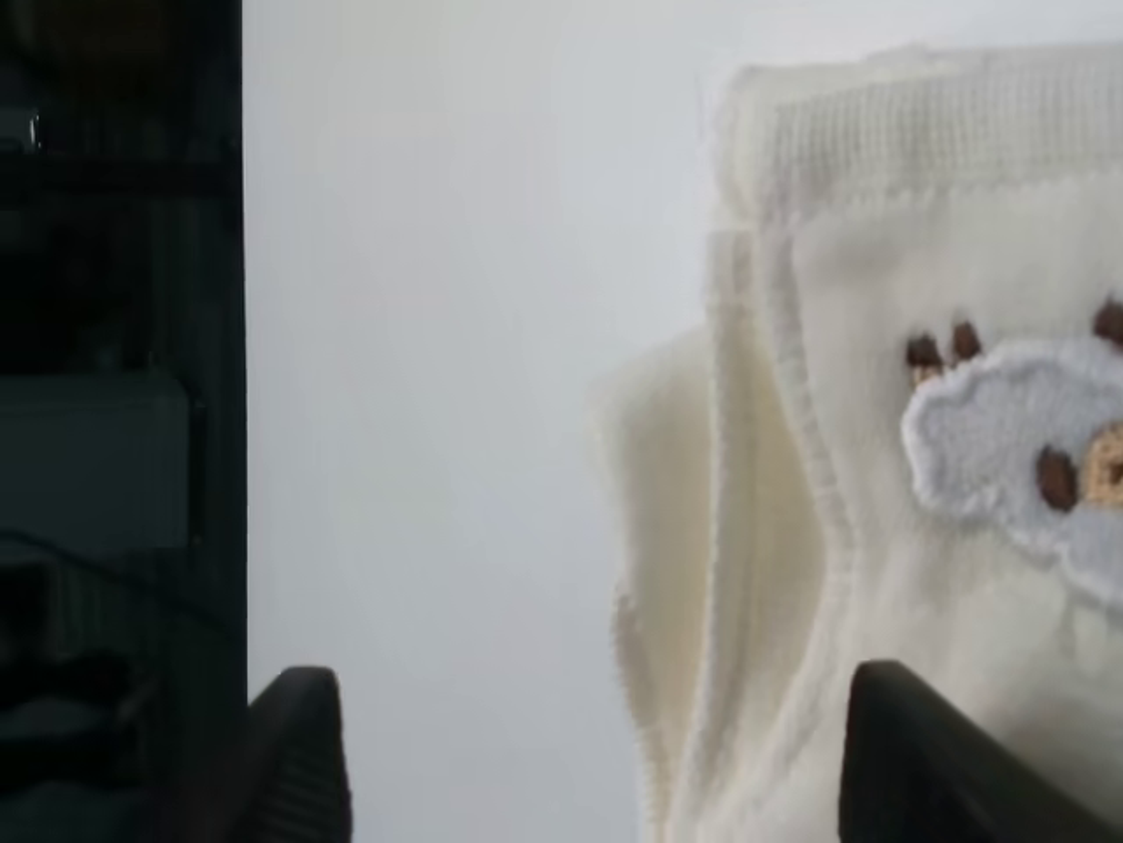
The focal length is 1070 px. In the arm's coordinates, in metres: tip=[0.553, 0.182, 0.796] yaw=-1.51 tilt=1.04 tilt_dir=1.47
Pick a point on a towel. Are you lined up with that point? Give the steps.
Towel: at (876, 564)
Spot straight below the gripper: (858, 609)
Error right in the image ≈ 0.002 m
Error up in the image ≈ 0.007 m
Image right, in the arm's axes = (cos(yaw), sin(yaw)) = (cos(-1.51), sin(-1.51)) = (0.061, -0.998)
Image up, in the arm's axes = (-sin(yaw), cos(yaw)) = (0.998, 0.061)
Move = error right × image right + error up × image up = 0.002 × (0.061, -0.998) + 0.007 × (0.998, 0.061) = (0.007, -0.002) m
New position = tip + move = (0.553, 0.182) + (0.007, -0.002) = (0.560, 0.180) m
Length of the move = √(0.007² + (-0.002)²) = 0.007 m
Lined up (within 0.02 m)? 0.007 < 0.02, so yes
